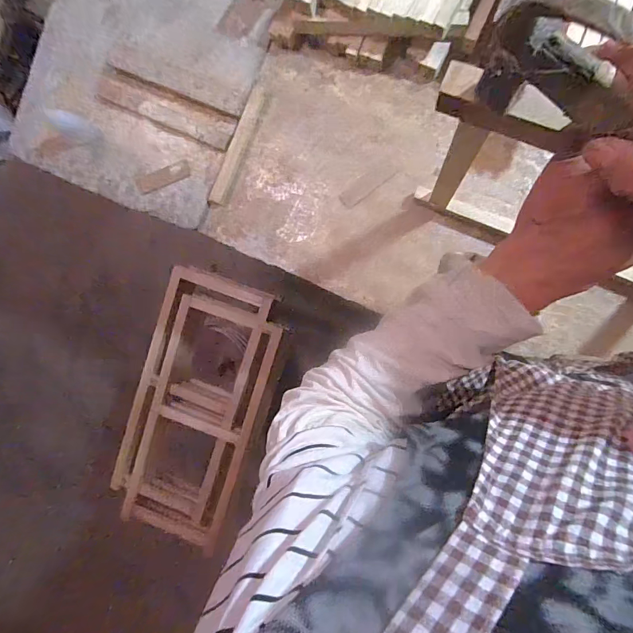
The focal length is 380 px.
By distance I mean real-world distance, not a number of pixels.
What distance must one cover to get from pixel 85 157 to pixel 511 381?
69.8 centimetres

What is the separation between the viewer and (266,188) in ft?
1.947

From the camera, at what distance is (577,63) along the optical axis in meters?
0.188

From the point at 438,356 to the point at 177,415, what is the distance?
0.906m

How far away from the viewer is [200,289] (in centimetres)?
106.1

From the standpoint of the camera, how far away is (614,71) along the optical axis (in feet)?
0.599

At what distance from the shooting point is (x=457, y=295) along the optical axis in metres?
0.300

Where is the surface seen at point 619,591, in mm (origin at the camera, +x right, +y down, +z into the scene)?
(122, 111, 146)

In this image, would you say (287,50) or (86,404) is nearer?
(287,50)

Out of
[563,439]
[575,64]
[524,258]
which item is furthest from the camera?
[524,258]

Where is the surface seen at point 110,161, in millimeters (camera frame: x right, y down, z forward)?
(-325, -245, 635)

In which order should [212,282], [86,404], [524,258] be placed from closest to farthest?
[524,258] < [212,282] < [86,404]

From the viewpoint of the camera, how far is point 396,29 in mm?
488

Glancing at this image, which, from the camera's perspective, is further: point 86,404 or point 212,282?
point 86,404

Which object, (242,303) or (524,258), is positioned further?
(242,303)

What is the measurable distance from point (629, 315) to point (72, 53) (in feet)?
2.940

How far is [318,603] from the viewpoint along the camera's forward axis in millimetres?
160

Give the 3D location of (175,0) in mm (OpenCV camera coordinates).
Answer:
(-210, -473, 601)

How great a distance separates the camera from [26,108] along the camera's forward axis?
63.5 centimetres

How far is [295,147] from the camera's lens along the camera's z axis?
58.0 cm

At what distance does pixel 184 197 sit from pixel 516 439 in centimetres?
56.7

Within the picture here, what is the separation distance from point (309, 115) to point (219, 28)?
0.189 metres

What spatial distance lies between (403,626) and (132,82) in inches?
29.01
